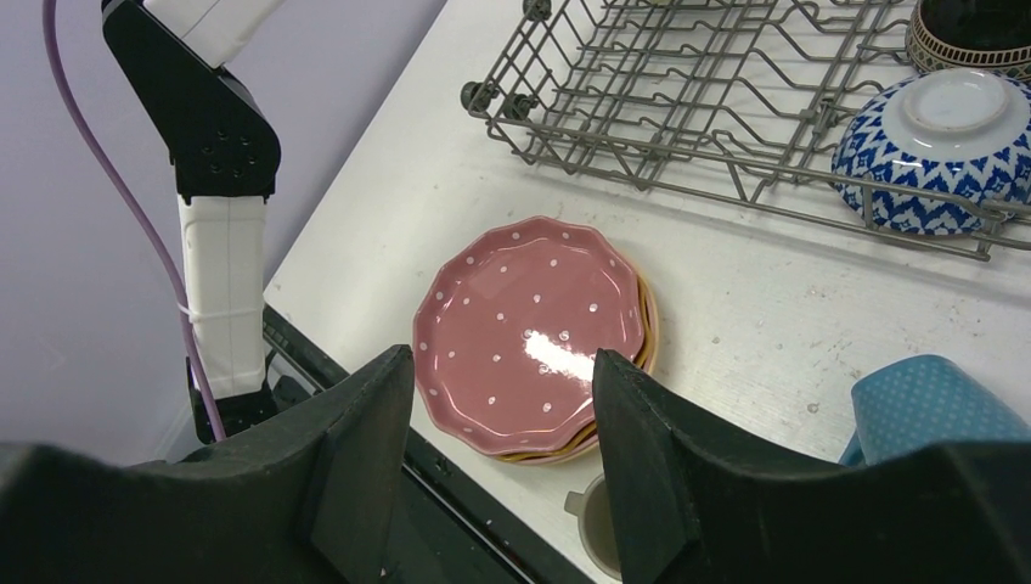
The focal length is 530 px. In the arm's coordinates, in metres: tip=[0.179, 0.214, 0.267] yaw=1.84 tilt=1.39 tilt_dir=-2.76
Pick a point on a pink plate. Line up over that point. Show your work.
Pink plate: pixel (531, 298)
Where the gripper would land: (724, 476)
Offset right in the picture ≈ -0.118 m
Offset up in the picture ≈ 0.146 m
Picture right, in the arm's axes = (cos(yaw), sin(yaw)) = (cos(1.84), sin(1.84)) = (-0.266, 0.964)
Picture up, in the arm's axes = (-sin(yaw), cos(yaw)) = (-0.964, -0.266)
Move = offset right × picture right + offset up × picture up = -0.118 × (-0.266, 0.964) + 0.146 × (-0.964, -0.266) = (-0.109, -0.153) m
Goal = tip + move = (0.179, 0.214) + (-0.109, -0.153) = (0.070, 0.061) m
Length of the move = √((-0.109)² + (-0.153)²) = 0.188 m
Lined up already (within 0.02 m)? 0.188 ≥ 0.02, so no
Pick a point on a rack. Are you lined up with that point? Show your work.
Rack: pixel (692, 97)
Where the gripper would land: (724, 476)
Offset right in the picture ≈ 0.033 m, ignoring height (the point only appears left of the landing spot because of the viewpoint)
Offset up in the picture ≈ 0.335 m
Picture right, in the arm's axes = (cos(yaw), sin(yaw)) = (cos(1.84), sin(1.84)) = (-0.266, 0.964)
Picture up, in the arm's axes = (-sin(yaw), cos(yaw)) = (-0.964, -0.266)
Move = offset right × picture right + offset up × picture up = 0.033 × (-0.266, 0.964) + 0.335 × (-0.964, -0.266) = (-0.332, -0.057) m
Goal = tip + move = (0.179, 0.214) + (-0.332, -0.057) = (-0.153, 0.157) m
Length of the move = √((-0.332)² + (-0.057)²) = 0.337 m
Lined up (within 0.02 m)? 0.337 ≥ 0.02, so no
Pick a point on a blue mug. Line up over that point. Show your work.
Blue mug: pixel (922, 404)
Where the gripper would land: (724, 476)
Offset right in the picture ≈ 0.113 m
Offset up in the picture ≈ 0.016 m
Picture right, in the arm's axes = (cos(yaw), sin(yaw)) = (cos(1.84), sin(1.84)) = (-0.266, 0.964)
Picture up, in the arm's axes = (-sin(yaw), cos(yaw)) = (-0.964, -0.266)
Move = offset right × picture right + offset up × picture up = 0.113 × (-0.266, 0.964) + 0.016 × (-0.964, -0.266) = (-0.045, 0.105) m
Goal = tip + move = (0.179, 0.214) + (-0.045, 0.105) = (0.134, 0.319) m
Length of the move = √((-0.045)² + 0.105²) = 0.114 m
Lined up already (within 0.02 m)? 0.114 ≥ 0.02, so no
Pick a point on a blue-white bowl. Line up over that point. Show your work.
Blue-white bowl: pixel (935, 136)
Where the gripper would land: (724, 476)
Offset right in the picture ≈ 0.166 m
Offset up in the picture ≈ 0.168 m
Picture right, in the arm's axes = (cos(yaw), sin(yaw)) = (cos(1.84), sin(1.84)) = (-0.266, 0.964)
Picture up, in the arm's axes = (-sin(yaw), cos(yaw)) = (-0.964, -0.266)
Move = offset right × picture right + offset up × picture up = 0.166 × (-0.266, 0.964) + 0.168 × (-0.964, -0.266) = (-0.206, 0.115) m
Goal = tip + move = (0.179, 0.214) + (-0.206, 0.115) = (-0.027, 0.329) m
Length of the move = √((-0.206)² + 0.115²) = 0.236 m
Lined up already (within 0.02 m)? 0.236 ≥ 0.02, so no
